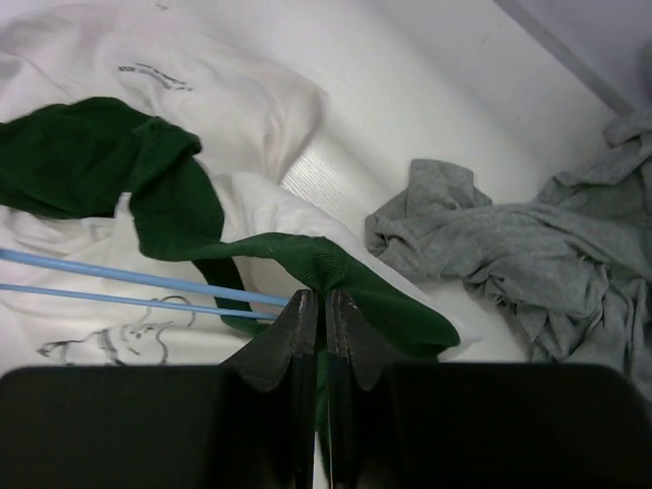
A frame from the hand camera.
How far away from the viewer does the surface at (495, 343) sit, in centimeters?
42.2
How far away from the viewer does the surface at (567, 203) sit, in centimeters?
42.4
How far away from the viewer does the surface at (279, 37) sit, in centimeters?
44.9
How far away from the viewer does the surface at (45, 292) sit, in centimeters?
35.7
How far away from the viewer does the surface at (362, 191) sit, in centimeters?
43.4
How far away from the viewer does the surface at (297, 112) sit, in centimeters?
43.9
